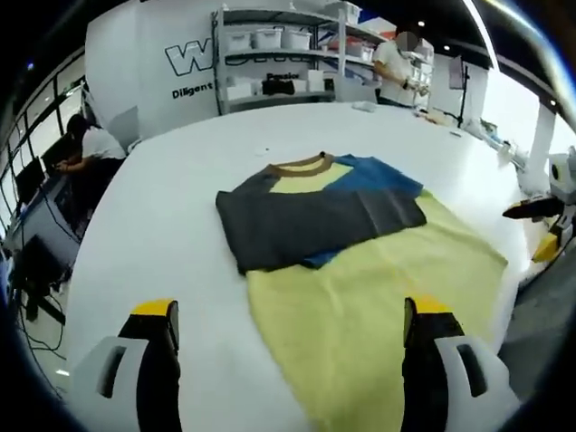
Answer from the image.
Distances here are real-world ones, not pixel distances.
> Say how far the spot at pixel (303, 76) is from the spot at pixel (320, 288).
2648 mm
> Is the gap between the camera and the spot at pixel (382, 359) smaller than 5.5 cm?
No
